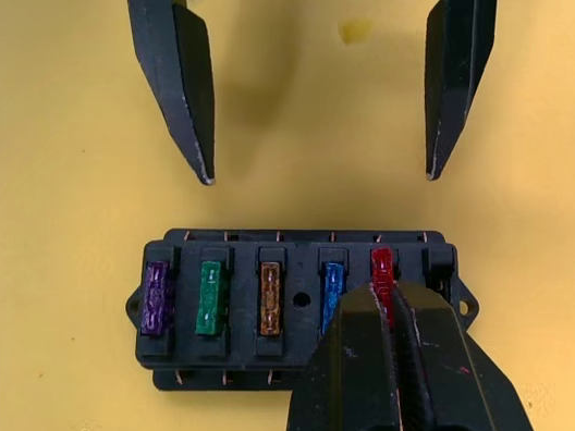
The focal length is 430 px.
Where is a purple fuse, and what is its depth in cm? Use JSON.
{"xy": [156, 283], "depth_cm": 11.1}
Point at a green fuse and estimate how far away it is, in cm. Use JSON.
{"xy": [209, 321], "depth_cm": 11.0}
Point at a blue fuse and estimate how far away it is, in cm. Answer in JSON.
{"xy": [332, 269], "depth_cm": 11.5}
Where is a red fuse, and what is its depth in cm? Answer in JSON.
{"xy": [381, 256], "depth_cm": 10.9}
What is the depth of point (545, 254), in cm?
15.1
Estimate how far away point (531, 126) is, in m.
0.158
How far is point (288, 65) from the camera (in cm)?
15.9
